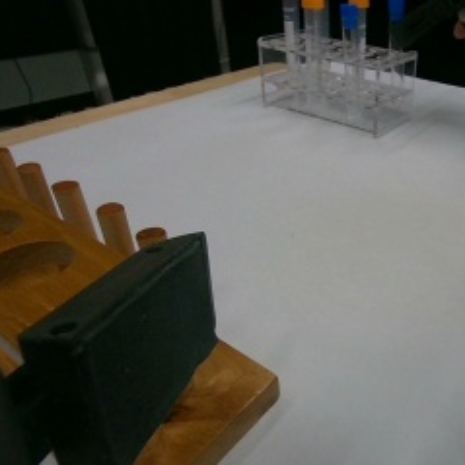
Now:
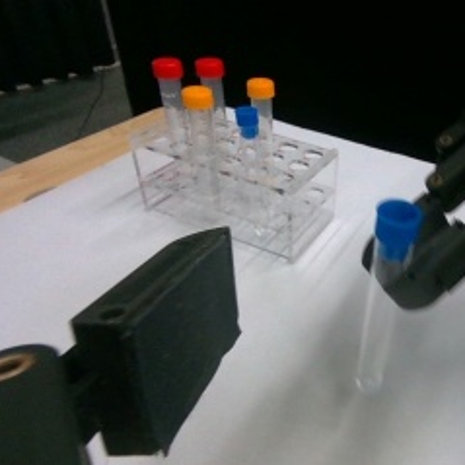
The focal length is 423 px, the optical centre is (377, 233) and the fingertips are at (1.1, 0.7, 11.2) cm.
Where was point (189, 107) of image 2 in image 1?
[306, 7]
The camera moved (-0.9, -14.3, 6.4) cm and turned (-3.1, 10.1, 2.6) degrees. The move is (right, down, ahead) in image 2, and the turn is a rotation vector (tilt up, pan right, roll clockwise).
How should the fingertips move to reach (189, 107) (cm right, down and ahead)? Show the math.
In image 1: (306, 7)
Lens distortion: small
With the camera's turn undone = (306, 7) rotated by (3.1, -10.1, -2.6) degrees = (211, -30)
Shift in y = -30 - 107 = -137 px
Pixels from centre = -30 - 233 = -263 px
Depth = (focal length * move down - pixels from centre * move ahead) / shift = (423 * (-14.3) - (-263) * 6.4) / (-137) = (-6048.9 - (-1683.2)) / (-137) = -4365.7 / (-137) = 31.9 cm
Right of the camera = (x - centre x) * depth / focal length = (189 - 377) * 31.9 / 423 = -14.2 cm
Down from the camera = (y - centre y) * depth / focal length = (107 - 233) * 31.9 / 423 = -9.5 cm
Offset = (right, down, depth) - fingertips = (-14.2, -9.5, 31.9) - (1.1, 0.7, 11.2) = (-15.3, -10.2, 20.7) cm
If I closed now, would that point be between the fingertips? no
